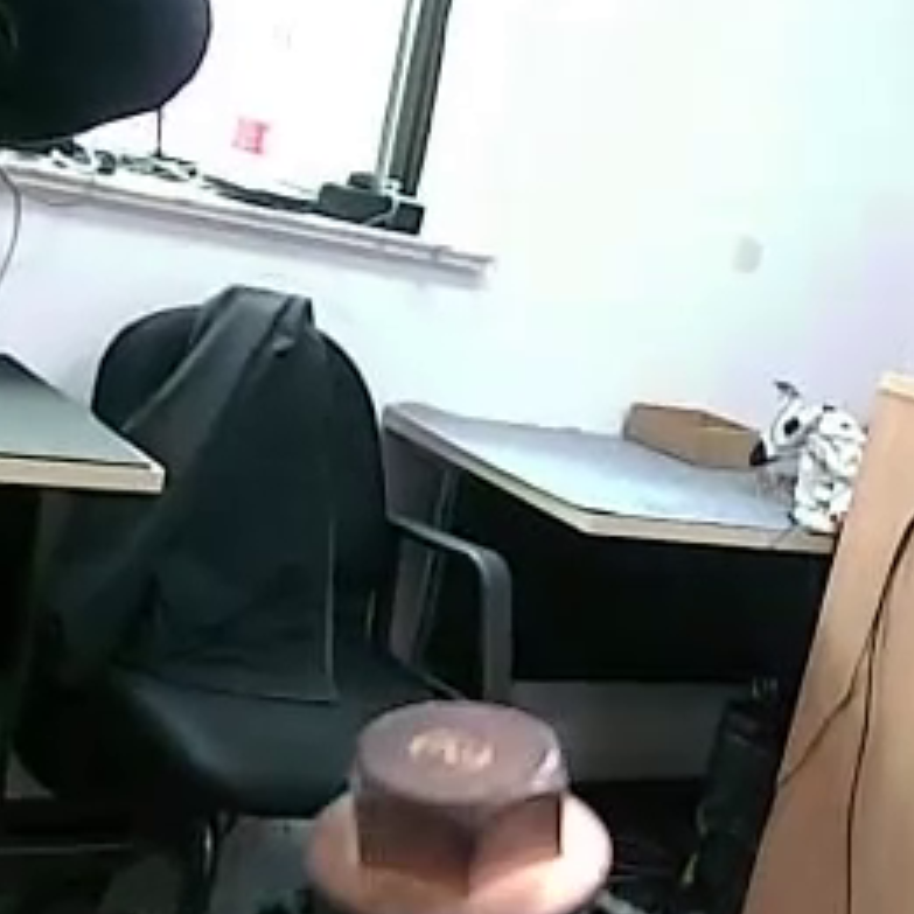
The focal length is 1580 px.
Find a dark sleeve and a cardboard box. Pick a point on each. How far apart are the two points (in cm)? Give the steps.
Dark sleeve: at (85, 33), depth ≈ 93.1 cm
Cardboard box: at (677, 428), depth ≈ 279.5 cm
Difference in the image plane ≈ 52.3 cm
Depth difference = 279.5 - 93.1 = 186.4 cm
Total distance = sqrt(difference in the image plane^2 + depth difference^2) = sqrt(52.3^2 + 186.4^2) = 193.6 cm
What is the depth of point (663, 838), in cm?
301.3
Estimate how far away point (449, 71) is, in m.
2.458
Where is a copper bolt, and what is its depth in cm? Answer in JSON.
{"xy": [460, 849], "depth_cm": 11.9}
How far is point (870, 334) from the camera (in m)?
3.025
